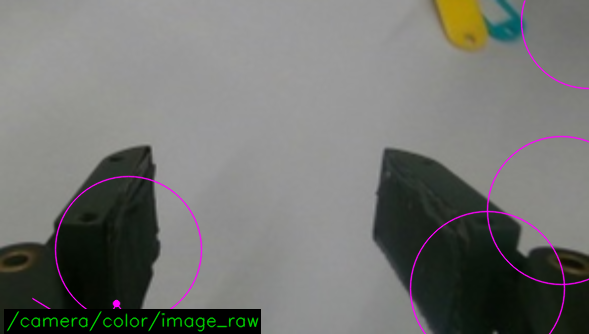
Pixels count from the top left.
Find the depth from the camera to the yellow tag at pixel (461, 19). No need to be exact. 26cm.
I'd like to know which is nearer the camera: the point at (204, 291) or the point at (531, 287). The point at (531, 287).
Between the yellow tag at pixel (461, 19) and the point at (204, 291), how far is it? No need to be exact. 20cm.
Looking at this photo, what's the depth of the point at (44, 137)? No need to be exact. 18cm.
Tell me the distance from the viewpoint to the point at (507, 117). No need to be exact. 24cm.
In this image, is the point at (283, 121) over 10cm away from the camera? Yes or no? Yes.
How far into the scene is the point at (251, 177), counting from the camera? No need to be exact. 19cm.
